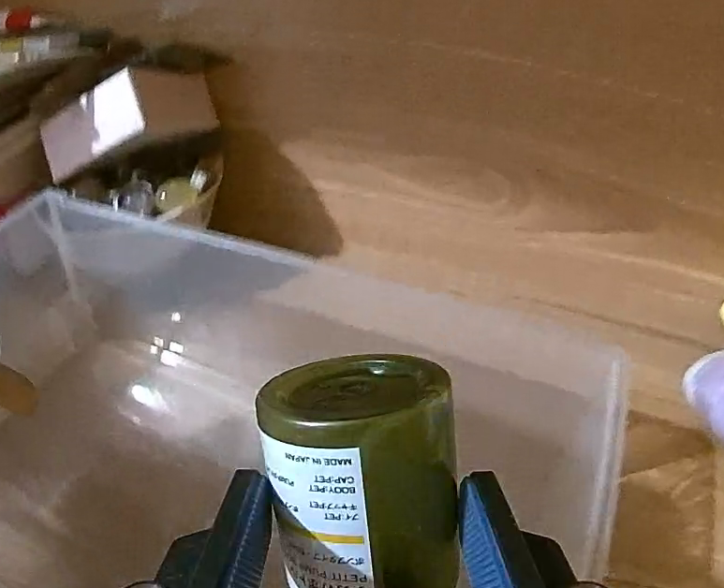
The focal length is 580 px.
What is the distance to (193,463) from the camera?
221mm

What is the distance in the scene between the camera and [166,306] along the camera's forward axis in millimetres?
249

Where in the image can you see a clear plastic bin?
[613,418]

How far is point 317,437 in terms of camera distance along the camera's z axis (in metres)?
0.096

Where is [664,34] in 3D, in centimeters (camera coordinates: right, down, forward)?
(13.6, -12.1, 21.8)

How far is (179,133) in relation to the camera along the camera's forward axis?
29.1 centimetres

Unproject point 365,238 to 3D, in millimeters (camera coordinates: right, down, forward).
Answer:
(2, -32, 336)

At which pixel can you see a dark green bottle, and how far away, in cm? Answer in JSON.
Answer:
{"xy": [370, 435], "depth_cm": 9.5}

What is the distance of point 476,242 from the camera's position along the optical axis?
0.313 meters

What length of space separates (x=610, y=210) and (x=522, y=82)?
78mm

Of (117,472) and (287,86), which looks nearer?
(117,472)

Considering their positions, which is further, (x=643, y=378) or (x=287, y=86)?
(x=287, y=86)

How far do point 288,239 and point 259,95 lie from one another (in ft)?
0.298

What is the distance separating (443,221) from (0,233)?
225 mm

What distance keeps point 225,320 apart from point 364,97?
13.9 centimetres

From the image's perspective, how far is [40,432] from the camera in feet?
0.748

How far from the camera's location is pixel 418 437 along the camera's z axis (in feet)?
0.323

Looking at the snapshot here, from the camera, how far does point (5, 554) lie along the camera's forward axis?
17.7cm

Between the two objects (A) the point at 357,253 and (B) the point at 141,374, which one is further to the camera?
(A) the point at 357,253
